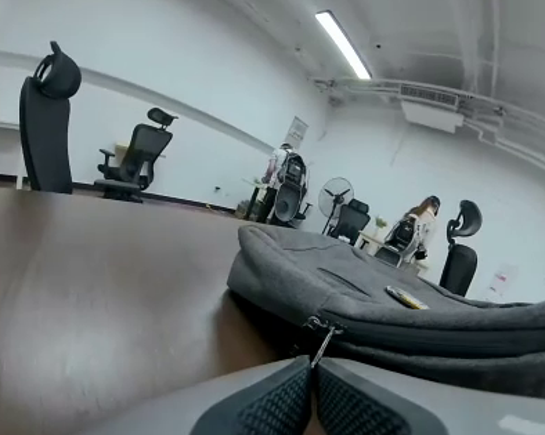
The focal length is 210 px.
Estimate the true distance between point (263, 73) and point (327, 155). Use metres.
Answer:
1.97
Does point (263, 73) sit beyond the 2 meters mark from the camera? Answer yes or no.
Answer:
Yes.
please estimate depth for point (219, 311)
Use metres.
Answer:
0.22
